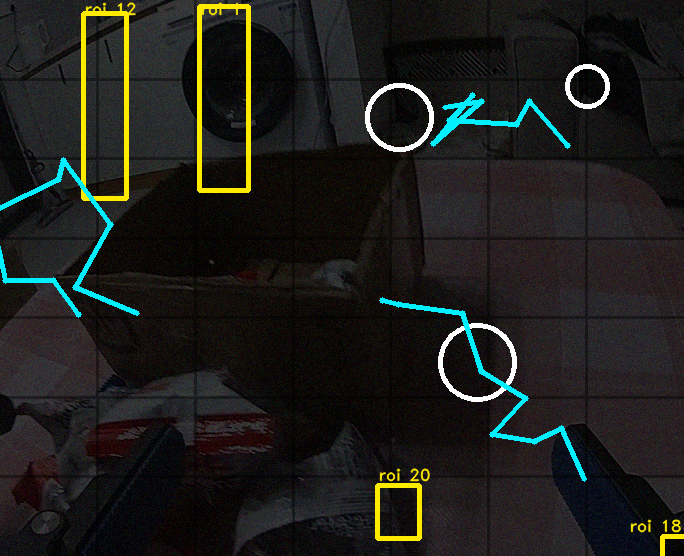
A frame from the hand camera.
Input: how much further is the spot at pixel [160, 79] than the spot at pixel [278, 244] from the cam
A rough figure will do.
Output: Approximately 168 cm.
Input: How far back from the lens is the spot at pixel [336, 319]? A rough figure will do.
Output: Approximately 21 cm.
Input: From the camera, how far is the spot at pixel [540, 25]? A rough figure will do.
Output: Approximately 145 cm.
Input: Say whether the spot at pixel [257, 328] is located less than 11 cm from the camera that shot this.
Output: No.
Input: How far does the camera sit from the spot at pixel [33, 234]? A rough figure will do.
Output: Approximately 256 cm.
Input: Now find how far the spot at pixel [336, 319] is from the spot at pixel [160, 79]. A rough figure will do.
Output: Approximately 240 cm.
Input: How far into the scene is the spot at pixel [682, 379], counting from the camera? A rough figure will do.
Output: Approximately 25 cm.
